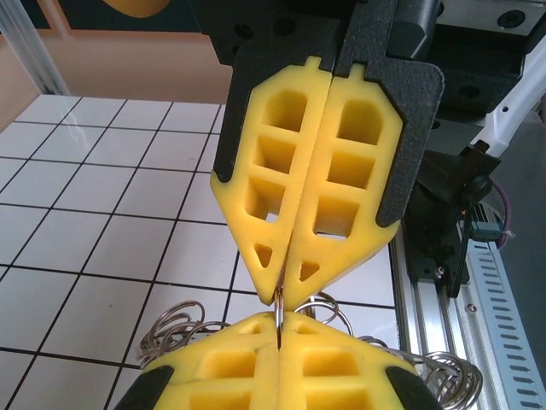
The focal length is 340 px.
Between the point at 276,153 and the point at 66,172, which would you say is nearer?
the point at 276,153

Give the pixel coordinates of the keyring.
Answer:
(280,309)

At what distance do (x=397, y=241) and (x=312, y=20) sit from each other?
40.6 cm

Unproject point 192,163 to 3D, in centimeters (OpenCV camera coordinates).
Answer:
(-13.3, -7.3, 56.7)

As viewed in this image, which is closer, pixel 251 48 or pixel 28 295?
pixel 251 48

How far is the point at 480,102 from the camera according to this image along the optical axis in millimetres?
113

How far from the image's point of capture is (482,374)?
0.35 metres

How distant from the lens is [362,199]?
3.35 inches

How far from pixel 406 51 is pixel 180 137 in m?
0.57

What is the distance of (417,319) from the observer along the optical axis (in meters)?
0.39

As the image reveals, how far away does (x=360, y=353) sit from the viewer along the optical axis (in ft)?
0.23

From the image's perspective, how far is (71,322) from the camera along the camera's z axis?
15.57 inches

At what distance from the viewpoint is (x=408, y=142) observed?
82 mm

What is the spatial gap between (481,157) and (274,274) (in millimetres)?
338

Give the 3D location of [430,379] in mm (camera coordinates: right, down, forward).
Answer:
(159, 173, 334)

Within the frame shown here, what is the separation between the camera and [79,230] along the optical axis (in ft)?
1.58

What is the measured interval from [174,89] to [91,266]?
443mm

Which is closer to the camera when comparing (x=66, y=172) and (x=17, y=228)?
(x=17, y=228)
